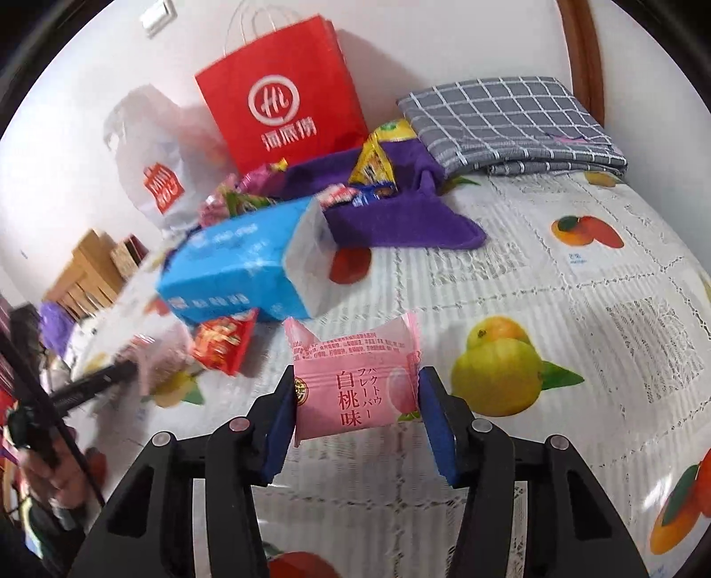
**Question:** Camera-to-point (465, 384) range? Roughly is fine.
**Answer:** Somewhere near 134 mm.

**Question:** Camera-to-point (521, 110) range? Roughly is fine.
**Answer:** Somewhere near 307 mm.

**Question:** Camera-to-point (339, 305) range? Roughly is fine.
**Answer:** Somewhere near 203 mm.

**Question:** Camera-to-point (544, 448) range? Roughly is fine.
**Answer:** Somewhere near 62 mm.

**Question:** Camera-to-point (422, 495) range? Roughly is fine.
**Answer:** Somewhere near 100 mm.

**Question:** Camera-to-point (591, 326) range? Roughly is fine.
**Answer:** Somewhere near 128 mm.

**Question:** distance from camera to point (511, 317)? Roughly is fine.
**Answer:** It's roughly 153 mm from the lens.

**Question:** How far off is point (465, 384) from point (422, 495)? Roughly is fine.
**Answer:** roughly 62 mm

